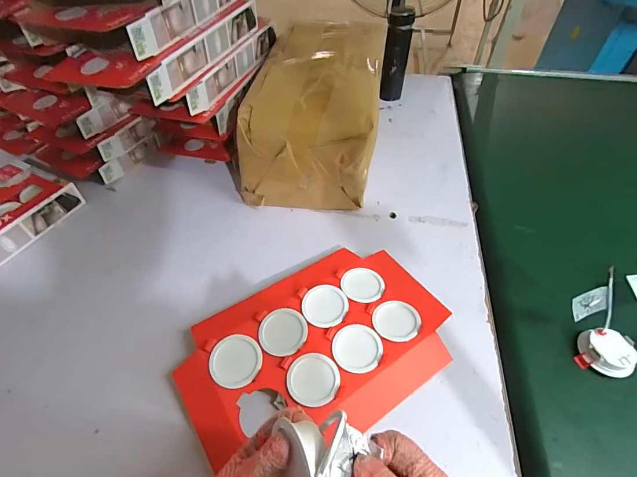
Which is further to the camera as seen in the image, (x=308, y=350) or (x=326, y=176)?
(x=326, y=176)

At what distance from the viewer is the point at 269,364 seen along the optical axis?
0.49 meters

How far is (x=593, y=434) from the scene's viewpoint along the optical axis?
45.9 cm

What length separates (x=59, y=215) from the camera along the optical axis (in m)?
0.71

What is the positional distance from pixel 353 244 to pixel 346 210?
0.09m

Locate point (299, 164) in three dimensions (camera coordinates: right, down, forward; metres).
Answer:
(-0.036, -0.140, 0.646)

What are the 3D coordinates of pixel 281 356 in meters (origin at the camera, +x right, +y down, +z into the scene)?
(-0.053, 0.169, 0.494)

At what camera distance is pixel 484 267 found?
638 mm

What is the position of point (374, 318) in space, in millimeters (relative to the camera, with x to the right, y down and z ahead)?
(87, 125, 535)

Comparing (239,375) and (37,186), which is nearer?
(239,375)

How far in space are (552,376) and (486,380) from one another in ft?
0.34

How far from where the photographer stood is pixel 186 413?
0.47 meters

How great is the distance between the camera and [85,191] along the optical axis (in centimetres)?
75.2

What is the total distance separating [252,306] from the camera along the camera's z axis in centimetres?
55.3

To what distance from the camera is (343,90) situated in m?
0.64

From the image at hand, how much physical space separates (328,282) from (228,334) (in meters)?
0.18

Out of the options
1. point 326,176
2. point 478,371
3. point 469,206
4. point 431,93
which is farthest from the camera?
point 431,93

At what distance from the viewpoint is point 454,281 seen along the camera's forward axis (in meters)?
0.62

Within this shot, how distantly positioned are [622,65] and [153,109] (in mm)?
2663

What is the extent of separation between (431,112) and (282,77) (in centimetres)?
52.6

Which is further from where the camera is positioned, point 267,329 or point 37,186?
point 37,186

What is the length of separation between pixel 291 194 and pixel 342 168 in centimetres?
12.5

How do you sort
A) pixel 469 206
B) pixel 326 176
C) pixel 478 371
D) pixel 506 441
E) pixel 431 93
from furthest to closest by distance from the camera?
pixel 431 93, pixel 469 206, pixel 326 176, pixel 478 371, pixel 506 441
